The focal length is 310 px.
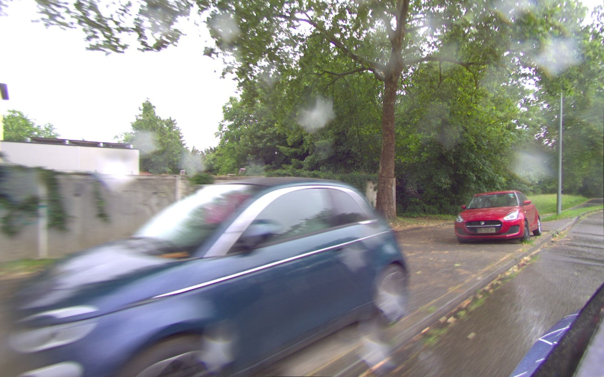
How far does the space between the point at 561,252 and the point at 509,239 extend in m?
1.34

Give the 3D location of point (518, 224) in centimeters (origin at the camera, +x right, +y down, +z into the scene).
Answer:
(567, 98, 803)

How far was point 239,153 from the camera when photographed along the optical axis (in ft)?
109

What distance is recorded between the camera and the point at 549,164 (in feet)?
115

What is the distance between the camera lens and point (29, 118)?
128 ft

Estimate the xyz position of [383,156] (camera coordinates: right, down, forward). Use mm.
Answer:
(3754, -1186, 13750)

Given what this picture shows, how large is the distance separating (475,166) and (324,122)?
9655mm

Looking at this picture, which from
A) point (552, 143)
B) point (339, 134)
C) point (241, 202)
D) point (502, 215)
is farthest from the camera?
point (552, 143)

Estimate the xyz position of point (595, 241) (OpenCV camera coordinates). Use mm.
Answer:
(8358, 1520, 8769)

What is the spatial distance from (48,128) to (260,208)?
49990mm

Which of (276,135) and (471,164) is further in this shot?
(276,135)

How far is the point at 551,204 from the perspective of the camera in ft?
135

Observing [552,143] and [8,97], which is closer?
[8,97]

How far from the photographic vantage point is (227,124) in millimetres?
34795

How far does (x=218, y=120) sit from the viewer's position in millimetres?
37678

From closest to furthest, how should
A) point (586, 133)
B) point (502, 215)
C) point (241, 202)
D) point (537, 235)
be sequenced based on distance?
point (241, 202)
point (502, 215)
point (537, 235)
point (586, 133)

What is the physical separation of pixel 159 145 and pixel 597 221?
42557mm

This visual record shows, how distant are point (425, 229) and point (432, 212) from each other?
8.68 m

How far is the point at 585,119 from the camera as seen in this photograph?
33563mm

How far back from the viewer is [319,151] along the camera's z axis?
26.7 meters

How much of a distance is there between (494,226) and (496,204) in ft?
3.65

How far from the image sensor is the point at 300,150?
1072 inches

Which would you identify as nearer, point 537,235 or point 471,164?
point 537,235
